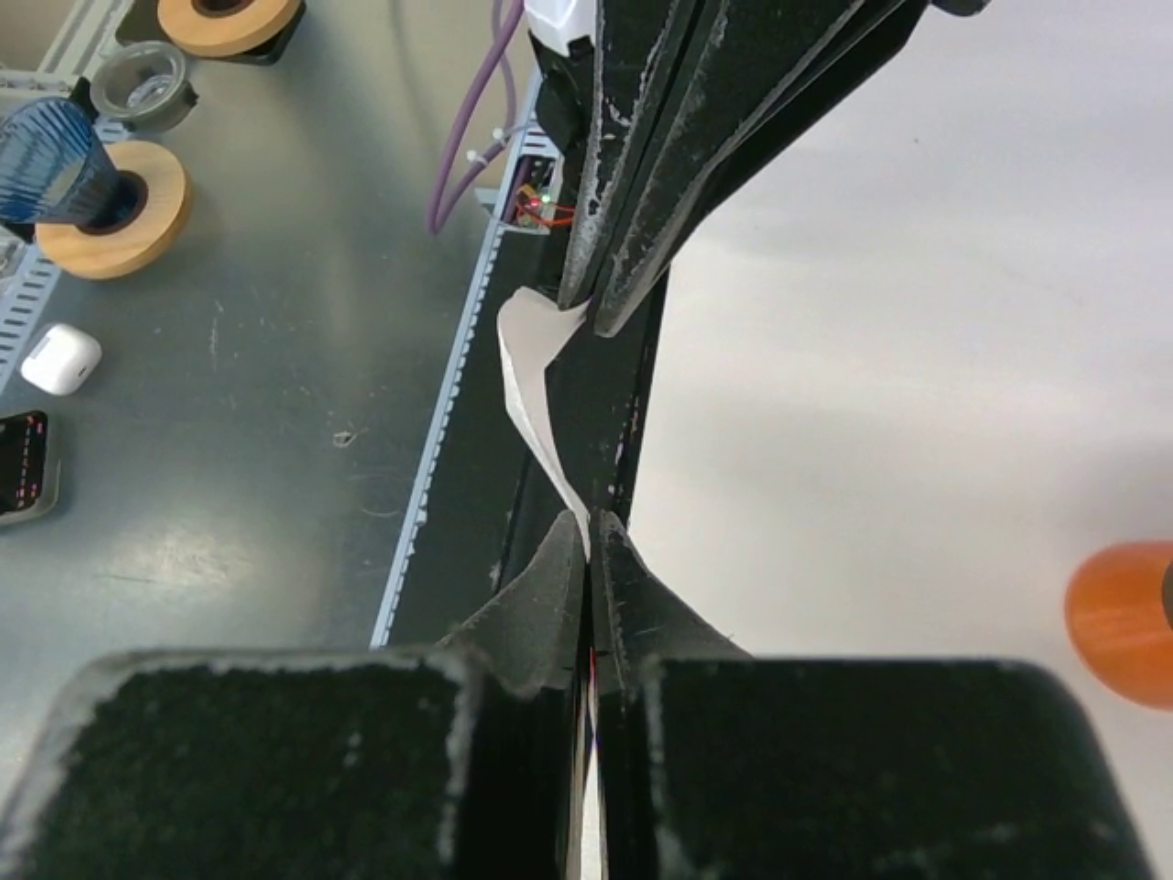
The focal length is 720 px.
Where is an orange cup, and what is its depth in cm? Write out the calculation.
Pixel: (1122, 591)
Edge pixels: (1118, 545), (1118, 692)
Span in the image = 692 - 545 = 147 px
Physical span ≈ 7.8 cm
Distance from the camera = focal length × physical span / span in the image = 720 × 7.8 / 147 = 38.2 cm
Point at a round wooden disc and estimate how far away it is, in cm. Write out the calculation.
Pixel: (206, 35)
Edge pixels: (164, 29), (281, 29)
Span in the image = 281 - 164 = 117 px
Physical span ≈ 9.8 cm
Distance from the camera = focal length × physical span / span in the image = 720 × 9.8 / 117 = 60.3 cm
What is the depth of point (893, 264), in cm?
49.0
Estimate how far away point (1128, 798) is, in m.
0.371
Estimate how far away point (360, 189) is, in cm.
55.6
